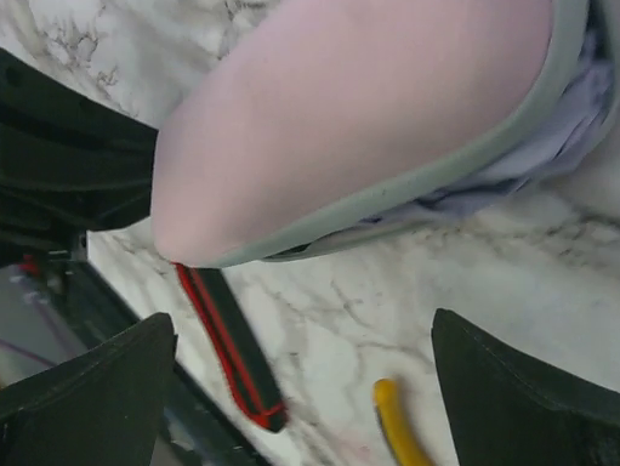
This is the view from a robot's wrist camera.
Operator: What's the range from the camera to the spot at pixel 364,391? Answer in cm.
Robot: 26.8 cm
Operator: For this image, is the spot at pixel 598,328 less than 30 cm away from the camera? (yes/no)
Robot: yes
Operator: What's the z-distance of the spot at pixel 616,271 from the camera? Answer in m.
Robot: 0.160 m
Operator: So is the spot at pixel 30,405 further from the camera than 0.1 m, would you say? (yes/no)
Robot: no
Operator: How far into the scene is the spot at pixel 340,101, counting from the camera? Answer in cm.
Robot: 12.3 cm
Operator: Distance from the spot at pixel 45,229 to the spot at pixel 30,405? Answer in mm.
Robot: 177 mm
